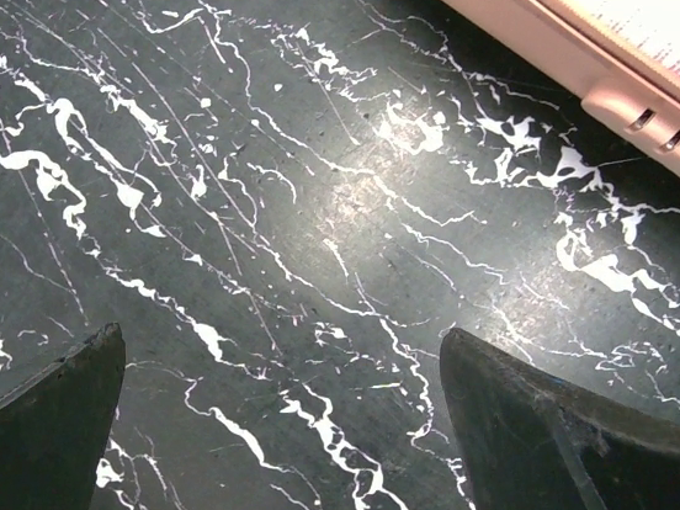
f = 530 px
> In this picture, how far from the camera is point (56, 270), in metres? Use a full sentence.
Seen from the camera, point (56, 270) lies at a depth of 0.349 m.
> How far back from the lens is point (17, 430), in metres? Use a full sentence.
Looking through the camera, point (17, 430) is about 0.085 m away.
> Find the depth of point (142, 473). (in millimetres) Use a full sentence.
Point (142, 473) lies at roughly 345 mm from the camera.
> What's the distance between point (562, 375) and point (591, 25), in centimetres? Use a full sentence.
Point (591, 25) lies at a distance from point (562, 375) of about 20.1 cm.
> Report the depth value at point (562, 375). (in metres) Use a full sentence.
From the viewpoint of this photo, point (562, 375) is 0.335 m away.
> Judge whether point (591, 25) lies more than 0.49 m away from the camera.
nope
